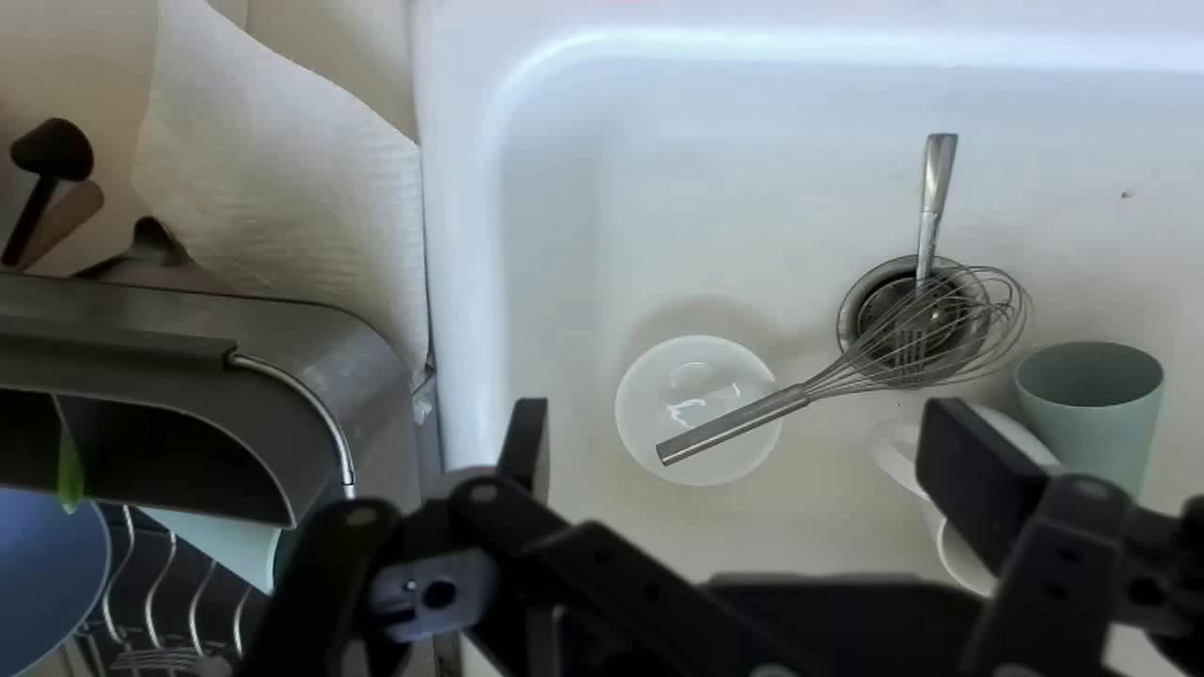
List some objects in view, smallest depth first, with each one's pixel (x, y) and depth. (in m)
grey utensil holder: [248, 408]; 0.279 m
white paper towel: [276, 179]; 0.374 m
blue plate: [55, 564]; 0.421 m
black ladle: [55, 150]; 0.456 m
metal dish rack: [165, 606]; 0.491 m
light green cup: [1095, 405]; 0.505 m
metal whisk: [957, 323]; 0.533 m
metal fork: [911, 337]; 0.543 m
white bowl: [681, 384]; 0.577 m

